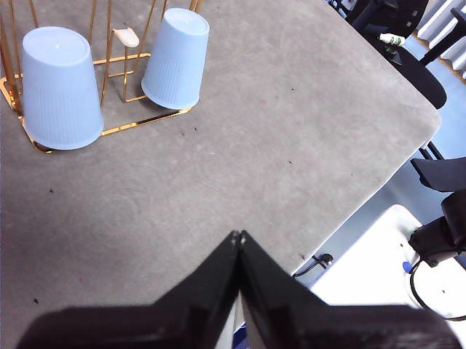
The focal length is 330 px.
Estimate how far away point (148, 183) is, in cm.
43.5
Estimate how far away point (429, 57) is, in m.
1.872
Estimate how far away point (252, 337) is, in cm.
9.6
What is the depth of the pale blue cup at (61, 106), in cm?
33.8
